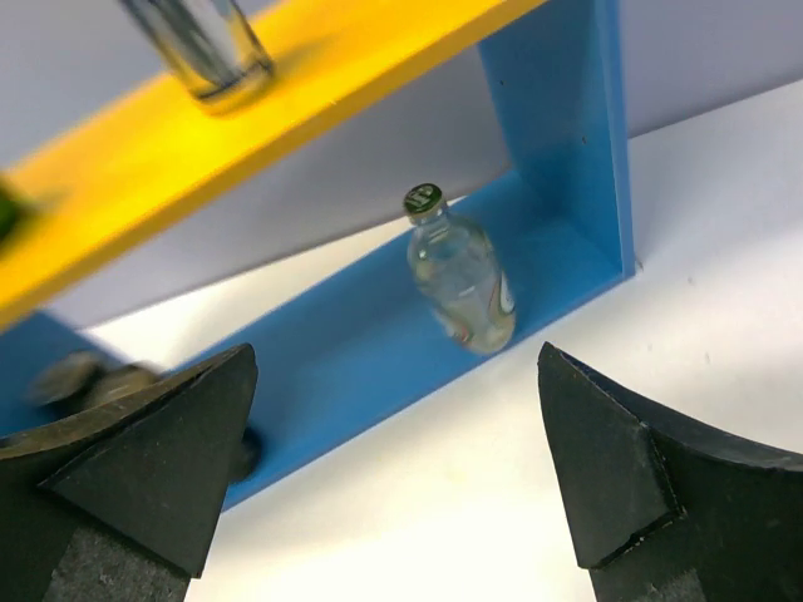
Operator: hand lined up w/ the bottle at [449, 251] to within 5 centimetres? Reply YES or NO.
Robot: NO.
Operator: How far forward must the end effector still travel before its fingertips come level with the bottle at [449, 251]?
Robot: The bottle at [449, 251] is 6.7 inches ahead.
